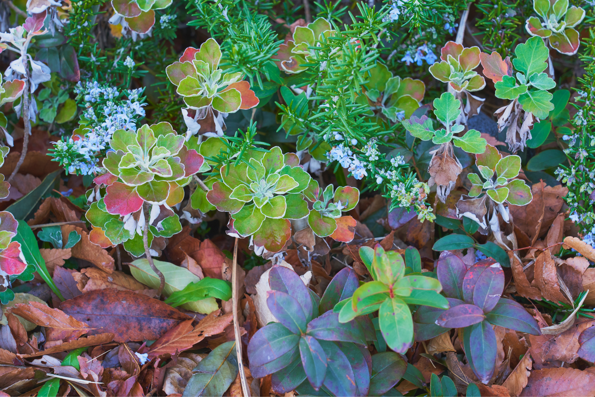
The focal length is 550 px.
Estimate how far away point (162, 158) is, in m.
0.438
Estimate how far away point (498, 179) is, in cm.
48.2
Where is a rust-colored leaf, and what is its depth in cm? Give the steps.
Location: (123, 314)
Edges: (60, 305), (187, 319)
Apparent size = sqrt((187 - 60)^2 + (319 - 305)^2) = 128 px
Physical size: about 11.5 cm
Depth = focal length * physical size / apparent size = 550 * 11.5 / 128 = 49.4 cm
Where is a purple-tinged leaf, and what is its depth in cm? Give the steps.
Location: (481, 349)
Edges: (477, 323), (486, 384)
Apparent size = sqrt((486 - 477)^2 + (384 - 323)^2) = 62 px
Physical size: about 4.6 cm
Depth = focal length * physical size / apparent size = 550 * 4.6 / 62 = 40.8 cm
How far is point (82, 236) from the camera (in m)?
0.538
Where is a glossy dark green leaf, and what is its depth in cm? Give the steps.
Location: (313, 361)
Edges: (307, 335), (319, 388)
Apparent size = sqrt((319 - 307)^2 + (388 - 335)^2) = 54 px
Physical size: about 3.9 cm
Depth = focal length * physical size / apparent size = 550 * 3.9 / 54 = 39.7 cm
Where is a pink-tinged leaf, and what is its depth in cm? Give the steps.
Location: (460, 317)
Edges: (436, 321), (482, 312)
Apparent size = sqrt((482 - 436)^2 + (321 - 312)^2) = 47 px
Physical size: about 3.5 cm
Depth = focal length * physical size / apparent size = 550 * 3.5 / 47 = 41.0 cm
